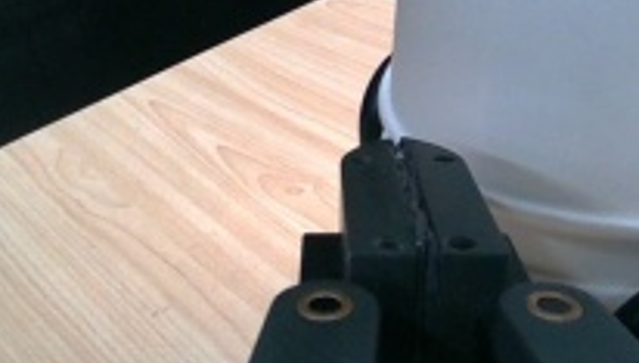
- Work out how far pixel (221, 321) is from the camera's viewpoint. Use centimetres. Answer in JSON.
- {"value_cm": 27.2}
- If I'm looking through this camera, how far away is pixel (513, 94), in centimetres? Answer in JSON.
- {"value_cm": 8.5}
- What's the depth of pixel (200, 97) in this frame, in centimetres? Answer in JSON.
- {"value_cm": 41.4}
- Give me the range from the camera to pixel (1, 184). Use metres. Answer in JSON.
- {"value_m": 0.365}
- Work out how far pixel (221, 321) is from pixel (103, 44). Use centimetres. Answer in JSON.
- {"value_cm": 99.4}
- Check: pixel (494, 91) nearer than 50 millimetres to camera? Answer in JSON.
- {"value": false}
